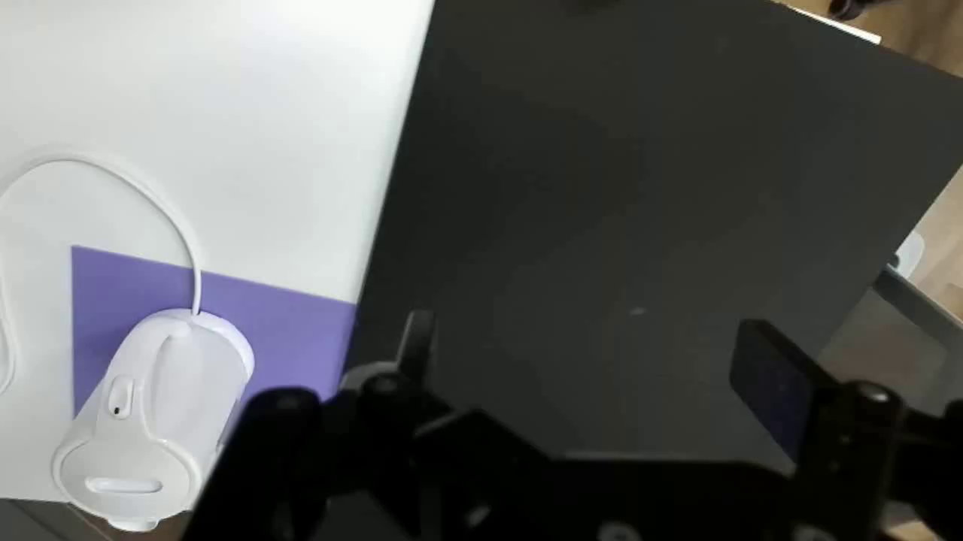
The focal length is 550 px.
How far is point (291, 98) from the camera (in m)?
0.512
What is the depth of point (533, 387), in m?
0.728
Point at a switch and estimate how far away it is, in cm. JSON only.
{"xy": [122, 388], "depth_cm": 45.5}
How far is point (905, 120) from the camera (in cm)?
59.8
